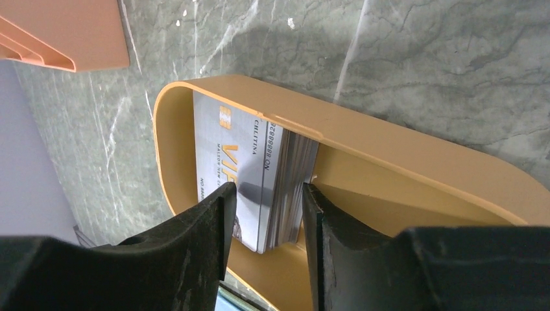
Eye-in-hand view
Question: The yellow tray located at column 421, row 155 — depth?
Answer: I'd say 0.089 metres.

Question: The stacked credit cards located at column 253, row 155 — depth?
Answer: I'd say 0.135 metres.

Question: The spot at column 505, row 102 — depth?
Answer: I'd say 0.093 metres.

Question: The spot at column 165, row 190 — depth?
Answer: I'd say 0.185 metres.

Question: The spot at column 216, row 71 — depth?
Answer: I'd say 0.178 metres.

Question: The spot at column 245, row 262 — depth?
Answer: I'd say 0.167 metres.

